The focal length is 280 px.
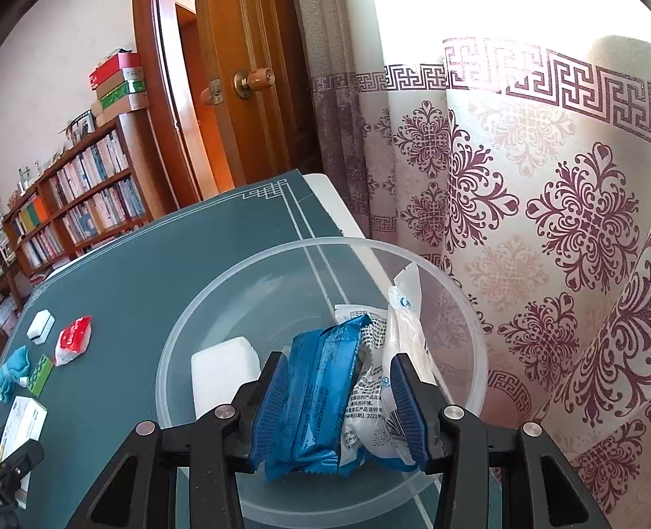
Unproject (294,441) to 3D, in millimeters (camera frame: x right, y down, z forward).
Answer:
(-16, 84, 112)

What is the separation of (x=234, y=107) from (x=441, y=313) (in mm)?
560

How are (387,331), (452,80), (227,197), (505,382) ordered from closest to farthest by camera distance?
1. (387,331)
2. (452,80)
3. (505,382)
4. (227,197)

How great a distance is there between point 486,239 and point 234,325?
0.243 meters

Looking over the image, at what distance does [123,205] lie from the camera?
1120mm

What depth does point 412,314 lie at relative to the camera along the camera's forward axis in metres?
0.166

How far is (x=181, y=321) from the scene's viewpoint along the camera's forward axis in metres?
0.202

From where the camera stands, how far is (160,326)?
0.249 metres

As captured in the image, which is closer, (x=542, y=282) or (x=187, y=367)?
(x=187, y=367)

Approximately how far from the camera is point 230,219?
41.1cm

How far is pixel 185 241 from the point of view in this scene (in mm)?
385

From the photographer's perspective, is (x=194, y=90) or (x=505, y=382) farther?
(x=194, y=90)

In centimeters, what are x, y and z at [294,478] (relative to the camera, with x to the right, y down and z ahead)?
(-1.9, 12.0, 12.1)

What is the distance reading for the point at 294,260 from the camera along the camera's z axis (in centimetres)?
25.6

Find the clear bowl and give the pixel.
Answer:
(323, 499)

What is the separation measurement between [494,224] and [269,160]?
578 mm

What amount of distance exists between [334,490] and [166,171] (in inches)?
58.91

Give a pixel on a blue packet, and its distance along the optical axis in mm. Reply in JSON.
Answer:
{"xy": [319, 396], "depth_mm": 128}

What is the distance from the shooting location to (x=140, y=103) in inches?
36.04

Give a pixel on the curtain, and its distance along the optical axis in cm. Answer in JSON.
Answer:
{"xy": [539, 207], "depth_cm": 18.5}
